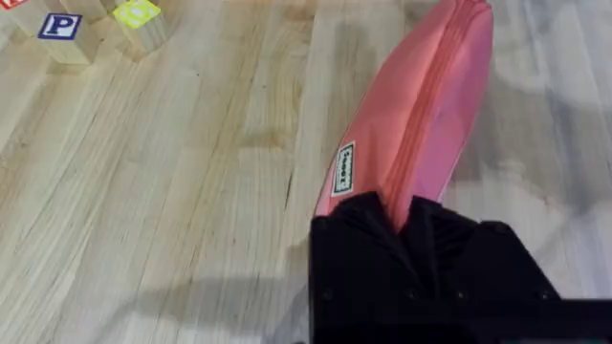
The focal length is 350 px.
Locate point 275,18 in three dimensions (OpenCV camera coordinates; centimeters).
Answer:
(-2.8, -15.8, 35.0)

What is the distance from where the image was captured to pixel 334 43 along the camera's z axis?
0.341m

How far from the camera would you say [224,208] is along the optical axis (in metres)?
0.267

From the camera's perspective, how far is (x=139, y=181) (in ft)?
0.894

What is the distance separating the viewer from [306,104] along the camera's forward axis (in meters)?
0.310

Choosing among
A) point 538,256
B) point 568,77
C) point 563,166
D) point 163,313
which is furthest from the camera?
point 568,77

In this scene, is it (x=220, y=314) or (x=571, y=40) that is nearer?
(x=220, y=314)

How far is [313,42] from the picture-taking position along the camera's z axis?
0.340 m

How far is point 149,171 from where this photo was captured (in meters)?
0.276

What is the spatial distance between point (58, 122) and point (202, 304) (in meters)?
0.195

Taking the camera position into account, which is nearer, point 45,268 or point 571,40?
point 45,268

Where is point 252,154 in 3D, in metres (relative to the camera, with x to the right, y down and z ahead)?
(-0.042, -0.018, 0.288)

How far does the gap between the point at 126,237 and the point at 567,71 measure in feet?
1.406

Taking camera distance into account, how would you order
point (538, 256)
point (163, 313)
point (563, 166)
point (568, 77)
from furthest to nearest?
point (568, 77), point (563, 166), point (538, 256), point (163, 313)

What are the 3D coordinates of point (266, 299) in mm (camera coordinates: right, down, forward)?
(-26, 87, 243)

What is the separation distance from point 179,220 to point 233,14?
0.214 m

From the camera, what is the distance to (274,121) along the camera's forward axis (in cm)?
30.1

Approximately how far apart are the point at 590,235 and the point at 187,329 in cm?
31.4

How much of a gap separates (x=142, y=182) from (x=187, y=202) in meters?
0.040

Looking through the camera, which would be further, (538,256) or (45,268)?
(538,256)

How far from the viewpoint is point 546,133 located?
0.314 m

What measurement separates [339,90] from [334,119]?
1.29 inches

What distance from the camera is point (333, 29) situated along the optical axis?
348mm
